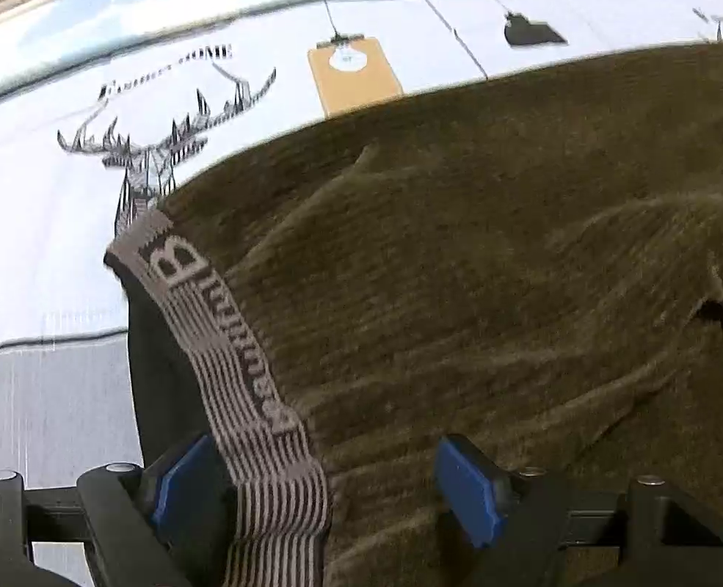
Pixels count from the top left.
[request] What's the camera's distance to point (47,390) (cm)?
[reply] It's roughly 25.7 centimeters from the lens.
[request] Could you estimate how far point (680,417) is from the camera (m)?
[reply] The camera is 0.207 meters from point (680,417).
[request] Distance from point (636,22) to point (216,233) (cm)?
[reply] About 45.1 centimeters, straight-line.
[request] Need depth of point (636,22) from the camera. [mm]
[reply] Looks like 441 millimeters.
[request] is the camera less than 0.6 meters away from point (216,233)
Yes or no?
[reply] yes
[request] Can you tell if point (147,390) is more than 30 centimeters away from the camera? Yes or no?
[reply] no
